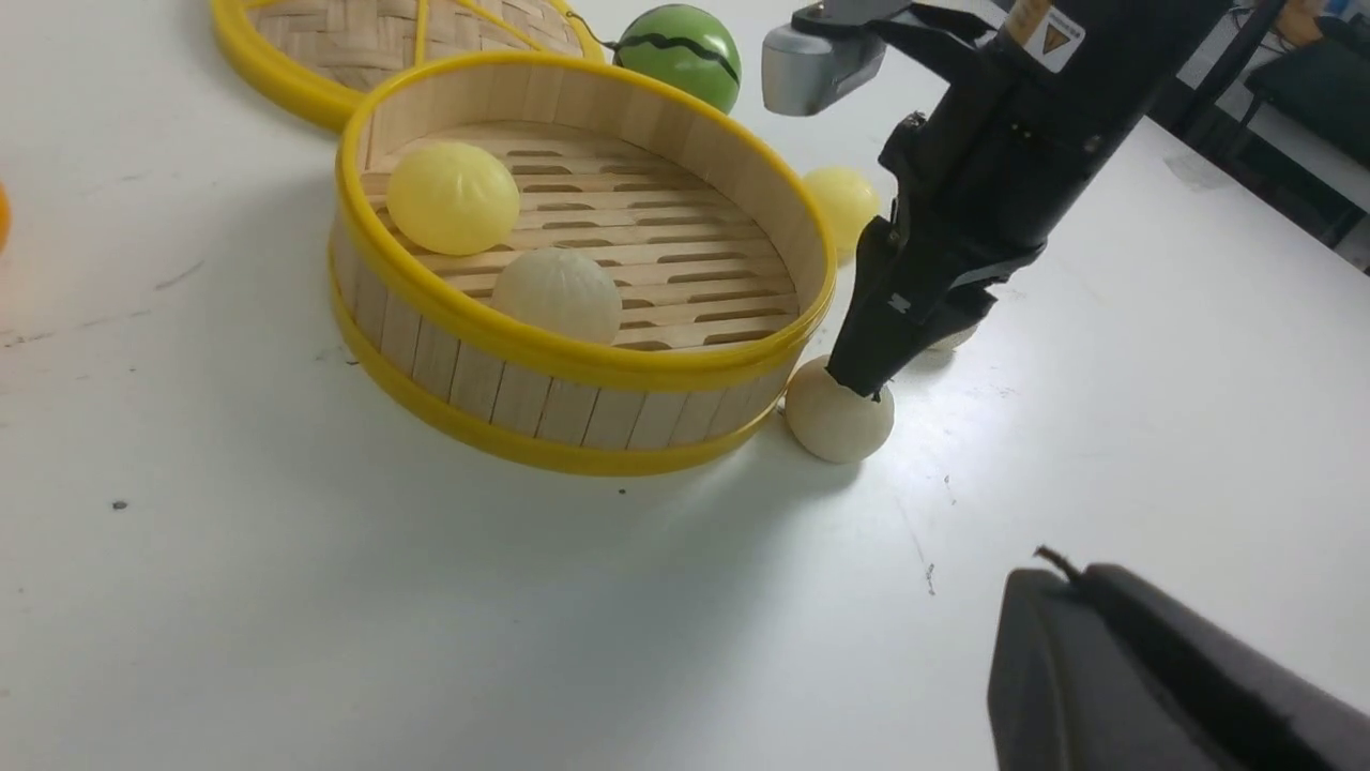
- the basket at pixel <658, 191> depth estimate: 50.6 centimeters
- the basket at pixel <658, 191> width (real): 19.7 centimeters
